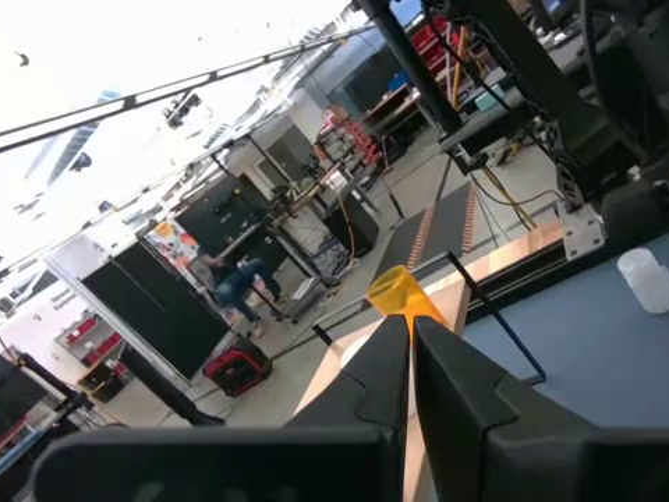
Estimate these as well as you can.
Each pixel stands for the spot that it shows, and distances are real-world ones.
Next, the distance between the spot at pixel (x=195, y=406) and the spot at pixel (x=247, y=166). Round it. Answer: 7 feet
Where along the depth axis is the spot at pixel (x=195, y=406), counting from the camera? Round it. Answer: 12 feet
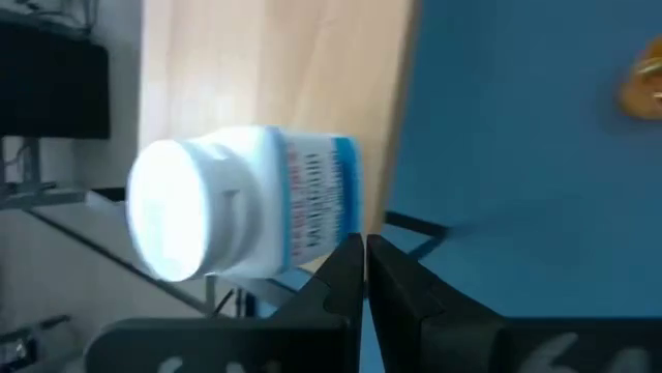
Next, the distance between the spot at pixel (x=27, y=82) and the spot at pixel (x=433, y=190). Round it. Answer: 8 feet
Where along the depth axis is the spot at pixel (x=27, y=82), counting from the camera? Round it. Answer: 6 feet
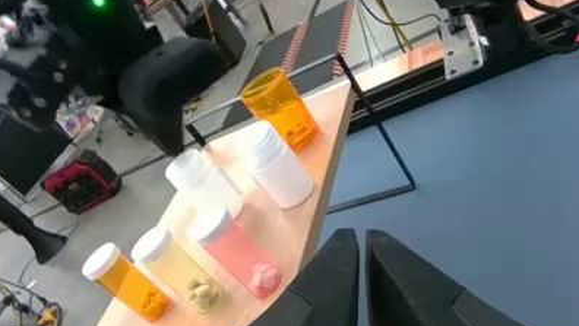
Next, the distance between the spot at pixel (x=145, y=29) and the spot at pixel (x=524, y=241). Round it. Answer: 1 foot
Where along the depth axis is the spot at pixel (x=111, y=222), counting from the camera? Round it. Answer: 10 feet
